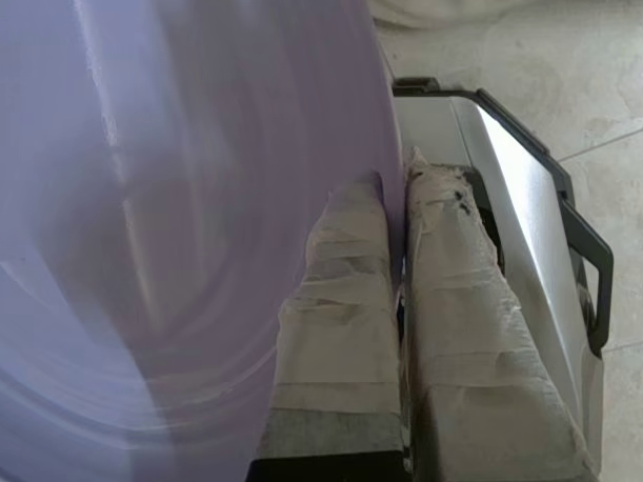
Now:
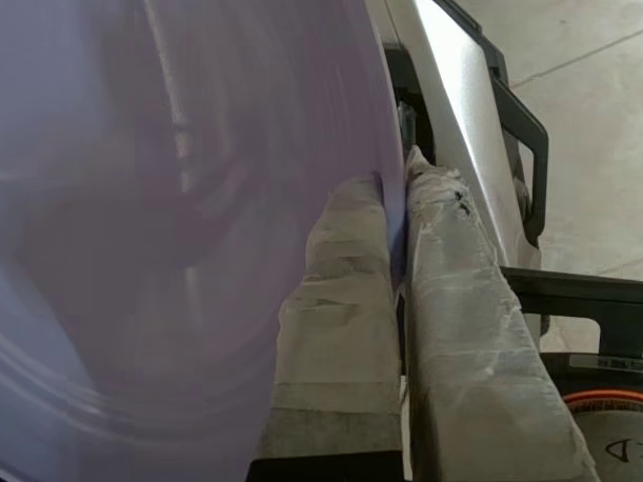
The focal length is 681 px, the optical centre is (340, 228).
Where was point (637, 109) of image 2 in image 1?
[603, 212]
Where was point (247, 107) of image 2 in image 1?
moved
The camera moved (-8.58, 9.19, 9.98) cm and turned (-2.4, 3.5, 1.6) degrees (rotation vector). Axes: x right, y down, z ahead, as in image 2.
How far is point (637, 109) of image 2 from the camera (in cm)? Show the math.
Match in image 1: (603, 212)
Lens distortion: small
Corrected for the turn = (603, 212) rotated by (2.4, -3.5, -1.6) degrees = (556, 177)
Parallax in x = 556 - 637 = -81 px
Pixels from centre = 556 - 340 = 216 px
Depth = (focal length * move right - pixels from centre * move ahead) / parallax = (681 * (-8.58) - 216 * 9.98) / (-81) = (-5842.98 - 2155.68) / (-81) = -7998.66 / (-81) = 98.7 cm
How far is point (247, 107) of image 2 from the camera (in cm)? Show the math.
Match in image 1: it moved, so can't triangulate
Estimated depth: about 16.6 cm
